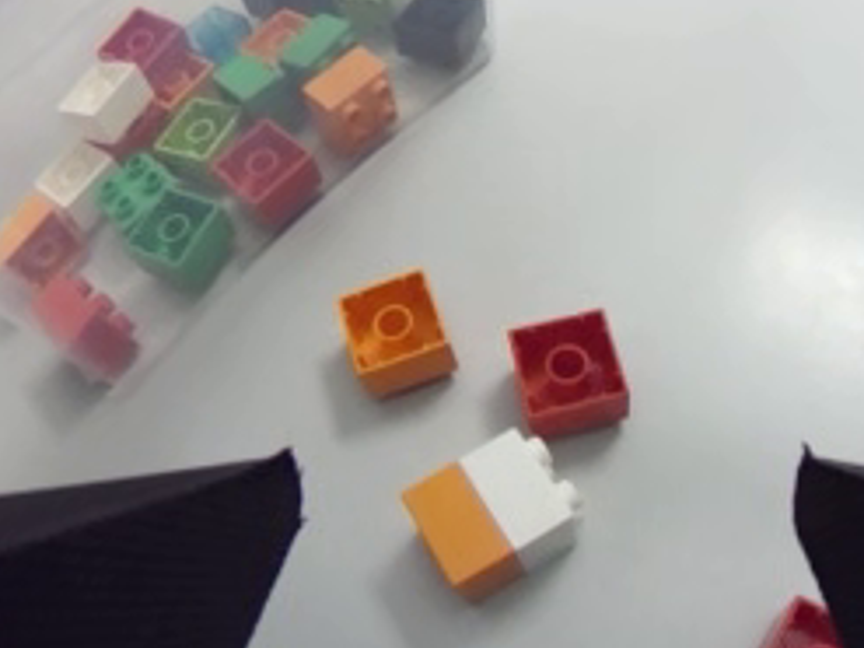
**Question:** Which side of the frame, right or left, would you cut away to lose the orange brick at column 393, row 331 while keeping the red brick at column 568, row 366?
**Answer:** left

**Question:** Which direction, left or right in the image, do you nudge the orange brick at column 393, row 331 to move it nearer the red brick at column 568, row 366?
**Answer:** right

